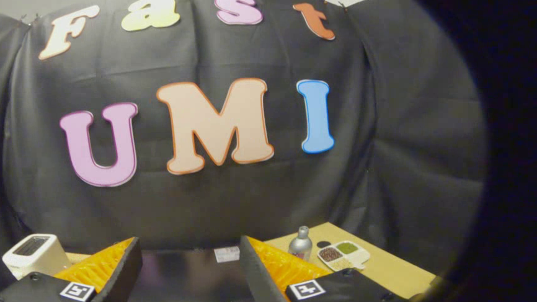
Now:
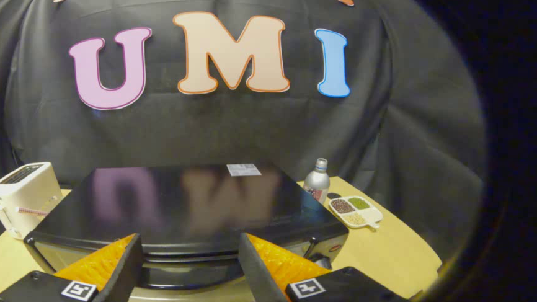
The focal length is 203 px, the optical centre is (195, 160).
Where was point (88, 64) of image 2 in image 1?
[79, 140]
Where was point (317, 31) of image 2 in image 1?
[298, 84]
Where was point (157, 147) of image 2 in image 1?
[153, 220]
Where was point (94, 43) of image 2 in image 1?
[83, 117]
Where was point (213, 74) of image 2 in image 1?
[199, 152]
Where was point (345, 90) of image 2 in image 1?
[330, 142]
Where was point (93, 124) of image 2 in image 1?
[91, 197]
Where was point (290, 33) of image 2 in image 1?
[272, 93]
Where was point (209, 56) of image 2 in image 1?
[194, 133]
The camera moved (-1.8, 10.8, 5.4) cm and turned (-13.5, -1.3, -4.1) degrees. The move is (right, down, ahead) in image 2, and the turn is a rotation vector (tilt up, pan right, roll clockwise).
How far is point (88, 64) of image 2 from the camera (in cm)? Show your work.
Same point in image 1: (79, 140)
Lens distortion: too large to triangulate
Depth: about 51.0 cm
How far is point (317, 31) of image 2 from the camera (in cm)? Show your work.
Same point in image 1: (298, 84)
Lens distortion: too large to triangulate
Depth: about 47.0 cm
